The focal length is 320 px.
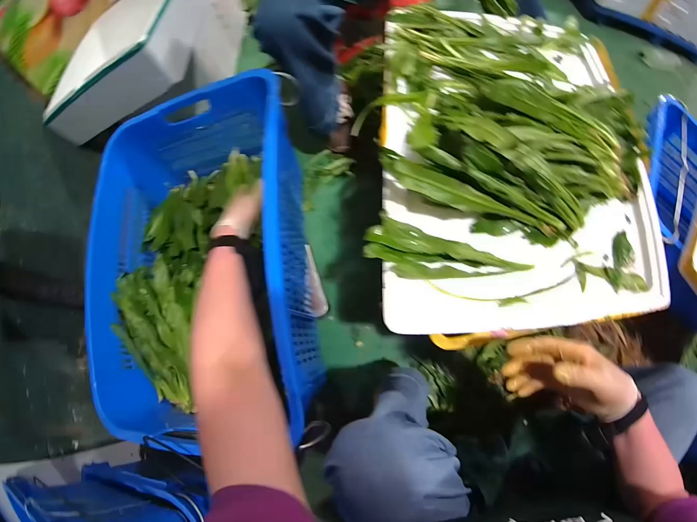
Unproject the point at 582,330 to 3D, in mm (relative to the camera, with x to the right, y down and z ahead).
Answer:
(506, 165, 552)

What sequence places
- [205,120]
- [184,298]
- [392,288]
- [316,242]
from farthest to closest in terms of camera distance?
[316,242], [205,120], [184,298], [392,288]

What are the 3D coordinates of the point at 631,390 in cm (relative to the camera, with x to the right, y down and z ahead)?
(29.3, 15.1, 21.9)

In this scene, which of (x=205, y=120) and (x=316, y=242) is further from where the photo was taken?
(x=316, y=242)

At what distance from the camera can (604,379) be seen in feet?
0.747

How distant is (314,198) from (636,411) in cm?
80.5

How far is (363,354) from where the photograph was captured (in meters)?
0.719

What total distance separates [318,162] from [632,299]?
30.86 inches

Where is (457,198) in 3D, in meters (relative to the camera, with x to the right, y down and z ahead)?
(0.129, -0.074, 0.357)

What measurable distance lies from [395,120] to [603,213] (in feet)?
1.187

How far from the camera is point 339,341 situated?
731mm

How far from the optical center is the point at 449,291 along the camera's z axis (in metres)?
0.388

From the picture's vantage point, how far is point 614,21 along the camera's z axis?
2.576ft

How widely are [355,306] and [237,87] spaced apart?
0.538 m

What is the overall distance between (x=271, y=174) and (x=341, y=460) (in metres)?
0.360

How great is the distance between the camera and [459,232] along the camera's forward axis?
1.351 ft

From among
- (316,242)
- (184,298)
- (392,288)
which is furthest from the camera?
(316,242)

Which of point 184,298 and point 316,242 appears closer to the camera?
point 184,298

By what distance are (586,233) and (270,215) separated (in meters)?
0.457

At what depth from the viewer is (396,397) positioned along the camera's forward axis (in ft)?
1.307

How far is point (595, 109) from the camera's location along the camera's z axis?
361 millimetres

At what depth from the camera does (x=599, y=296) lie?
352 millimetres
